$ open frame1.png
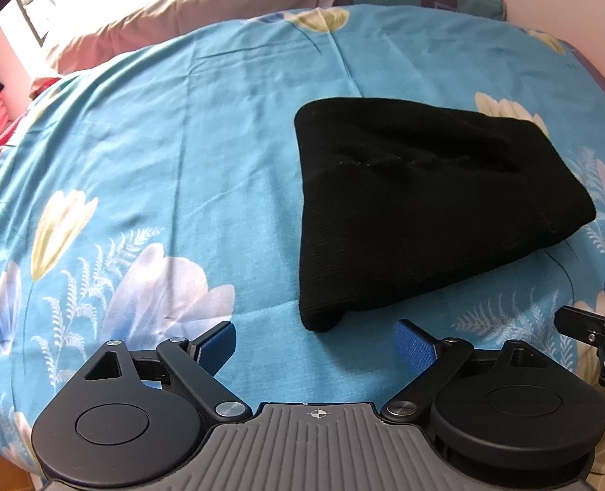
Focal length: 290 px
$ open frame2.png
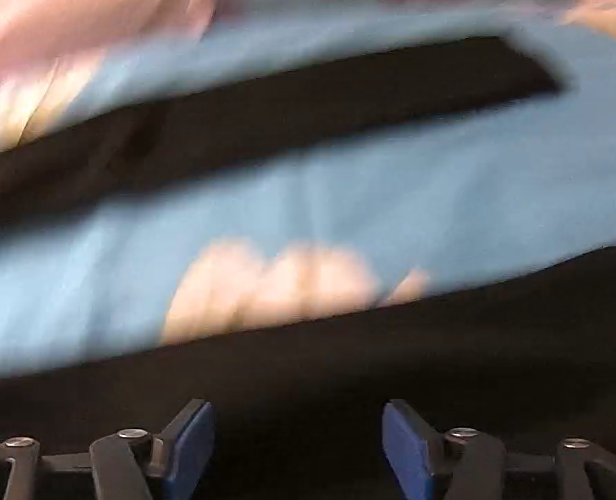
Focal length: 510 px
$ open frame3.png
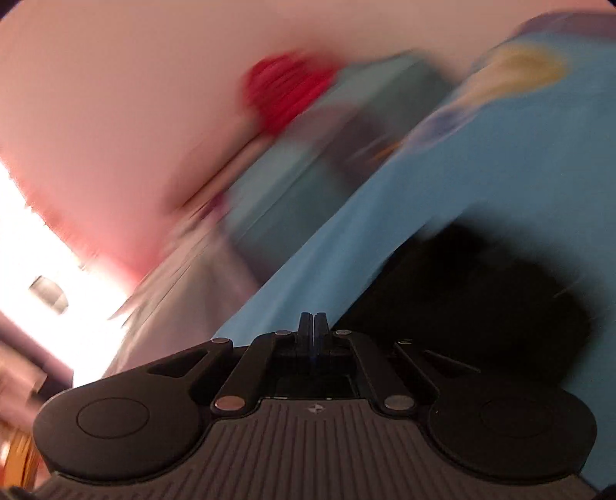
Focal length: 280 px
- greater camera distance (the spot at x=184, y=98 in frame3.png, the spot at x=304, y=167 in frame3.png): The spot at x=184, y=98 in frame3.png
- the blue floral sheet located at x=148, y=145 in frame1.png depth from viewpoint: 303 millimeters
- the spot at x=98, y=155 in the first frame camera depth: 307 millimeters
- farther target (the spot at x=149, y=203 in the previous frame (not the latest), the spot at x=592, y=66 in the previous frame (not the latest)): The spot at x=592, y=66 in the previous frame (not the latest)
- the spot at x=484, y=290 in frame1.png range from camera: 186 millimeters
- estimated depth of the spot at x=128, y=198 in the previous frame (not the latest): 257 millimeters
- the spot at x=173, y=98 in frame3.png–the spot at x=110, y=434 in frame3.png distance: 1240 millimeters
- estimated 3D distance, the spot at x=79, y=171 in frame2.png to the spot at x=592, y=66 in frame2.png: 365 millimeters
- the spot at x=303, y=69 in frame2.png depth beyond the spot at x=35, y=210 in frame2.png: 72 millimeters
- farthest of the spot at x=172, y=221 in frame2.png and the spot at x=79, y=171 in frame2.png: The spot at x=79, y=171 in frame2.png
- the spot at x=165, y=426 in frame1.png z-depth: 52 millimeters
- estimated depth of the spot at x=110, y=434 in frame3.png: 37 millimeters
